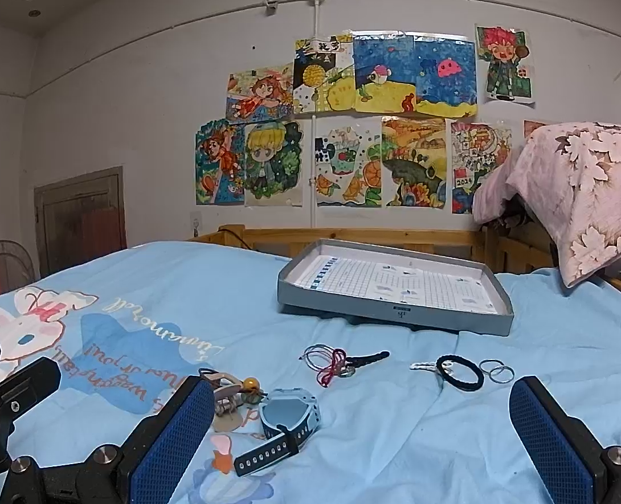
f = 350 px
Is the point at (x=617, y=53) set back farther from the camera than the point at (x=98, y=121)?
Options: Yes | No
No
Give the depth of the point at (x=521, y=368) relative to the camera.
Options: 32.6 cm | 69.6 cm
32.6 cm
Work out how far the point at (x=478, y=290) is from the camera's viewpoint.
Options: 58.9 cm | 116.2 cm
58.9 cm
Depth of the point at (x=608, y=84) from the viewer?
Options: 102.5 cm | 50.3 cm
102.5 cm
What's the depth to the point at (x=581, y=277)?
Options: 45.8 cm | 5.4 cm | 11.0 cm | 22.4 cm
45.8 cm
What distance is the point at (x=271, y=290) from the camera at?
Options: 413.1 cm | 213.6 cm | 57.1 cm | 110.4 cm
57.1 cm
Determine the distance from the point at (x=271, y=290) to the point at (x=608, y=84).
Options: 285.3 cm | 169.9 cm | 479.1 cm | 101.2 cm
169.9 cm
